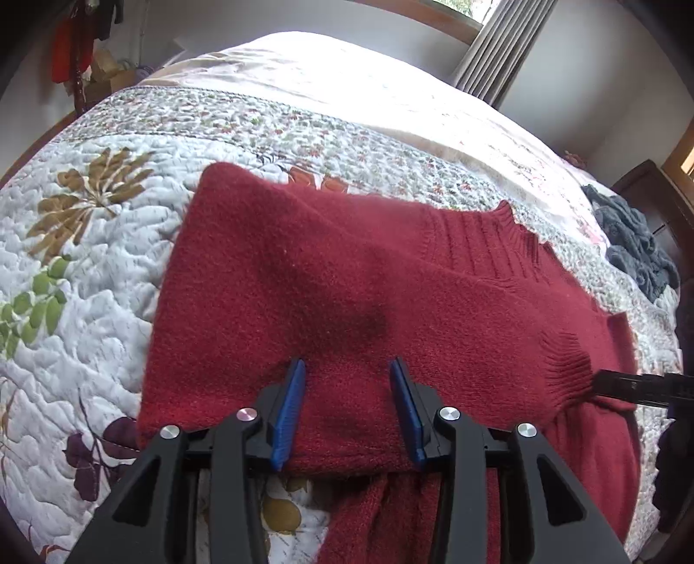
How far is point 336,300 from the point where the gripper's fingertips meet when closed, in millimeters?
33

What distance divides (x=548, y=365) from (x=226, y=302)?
22.7 cm

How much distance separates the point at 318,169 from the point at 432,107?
53.6 centimetres

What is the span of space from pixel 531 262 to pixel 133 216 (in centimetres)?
38.3

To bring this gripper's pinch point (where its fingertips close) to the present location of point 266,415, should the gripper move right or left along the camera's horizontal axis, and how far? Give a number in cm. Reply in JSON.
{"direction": "left", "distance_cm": 2.6}

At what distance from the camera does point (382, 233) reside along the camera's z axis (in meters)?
0.19

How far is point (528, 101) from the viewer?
3.336 feet

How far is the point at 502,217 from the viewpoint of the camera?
10.58 inches

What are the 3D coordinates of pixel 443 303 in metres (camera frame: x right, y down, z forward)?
(0.061, 0.005, 0.161)

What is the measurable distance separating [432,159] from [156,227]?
0.35m

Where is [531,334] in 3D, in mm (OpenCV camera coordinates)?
(145, 31, 172)

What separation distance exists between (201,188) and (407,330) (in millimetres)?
141

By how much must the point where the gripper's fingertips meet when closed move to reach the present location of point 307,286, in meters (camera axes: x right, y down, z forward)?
(-0.019, -0.039, 0.000)

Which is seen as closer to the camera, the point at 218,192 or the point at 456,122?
the point at 218,192

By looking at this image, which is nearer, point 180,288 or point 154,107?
point 180,288

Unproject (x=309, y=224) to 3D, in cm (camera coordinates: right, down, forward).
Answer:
(-2.2, -4.1, 14.8)

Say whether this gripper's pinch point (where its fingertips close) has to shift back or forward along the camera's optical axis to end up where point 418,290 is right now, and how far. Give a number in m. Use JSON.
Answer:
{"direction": "forward", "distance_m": 0.030}

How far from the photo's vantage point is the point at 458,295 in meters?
0.17

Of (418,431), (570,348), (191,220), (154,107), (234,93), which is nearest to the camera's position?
(418,431)

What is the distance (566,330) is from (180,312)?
0.31m

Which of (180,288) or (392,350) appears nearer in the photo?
(180,288)

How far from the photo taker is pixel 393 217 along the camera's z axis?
210 mm

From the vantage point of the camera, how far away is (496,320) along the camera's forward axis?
6.57 inches

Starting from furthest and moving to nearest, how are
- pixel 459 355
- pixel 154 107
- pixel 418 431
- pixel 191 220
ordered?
1. pixel 154 107
2. pixel 459 355
3. pixel 191 220
4. pixel 418 431

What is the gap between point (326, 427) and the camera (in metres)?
0.10

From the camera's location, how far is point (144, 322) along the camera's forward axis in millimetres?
103

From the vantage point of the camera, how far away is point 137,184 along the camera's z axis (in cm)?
13.8
